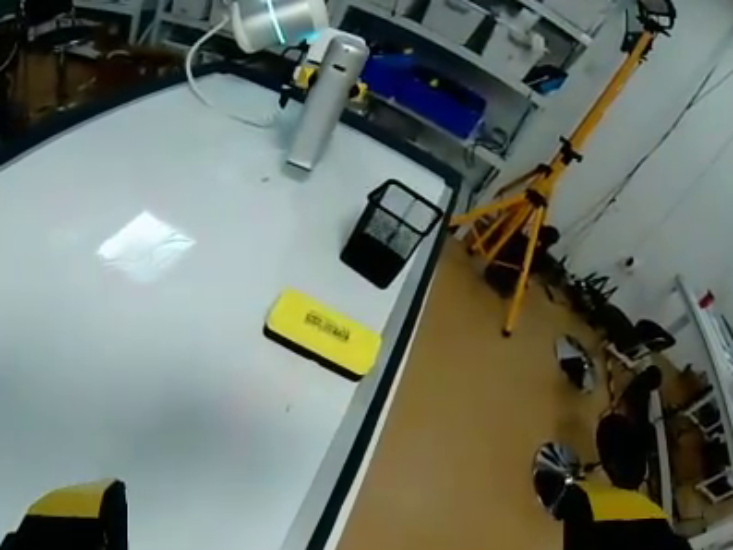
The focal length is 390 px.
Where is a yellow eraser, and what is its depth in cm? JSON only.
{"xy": [305, 325], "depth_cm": 36.6}
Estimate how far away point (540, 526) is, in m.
1.234
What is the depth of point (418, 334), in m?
1.608
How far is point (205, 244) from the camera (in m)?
0.414
